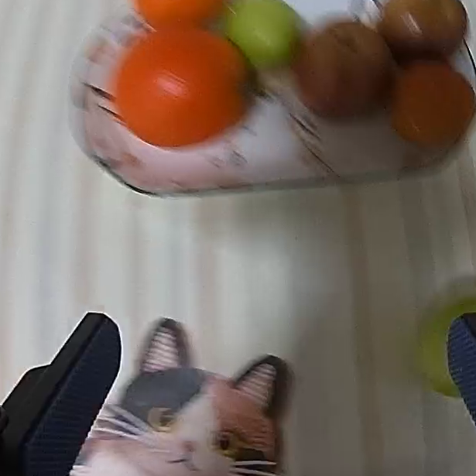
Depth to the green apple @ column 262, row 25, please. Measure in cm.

The camera is separated from the green apple @ column 262, row 25 by 27.9 centimeters.

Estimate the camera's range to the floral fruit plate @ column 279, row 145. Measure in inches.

The estimated depth of the floral fruit plate @ column 279, row 145 from the camera is 12.2 inches.

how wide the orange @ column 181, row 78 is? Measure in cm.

In reality, the orange @ column 181, row 78 is 7.4 centimeters wide.

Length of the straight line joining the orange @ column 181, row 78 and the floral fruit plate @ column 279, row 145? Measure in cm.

The orange @ column 181, row 78 and the floral fruit plate @ column 279, row 145 are 8.6 centimeters apart.

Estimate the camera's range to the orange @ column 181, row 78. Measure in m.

The orange @ column 181, row 78 has a depth from the camera of 0.249 meters.

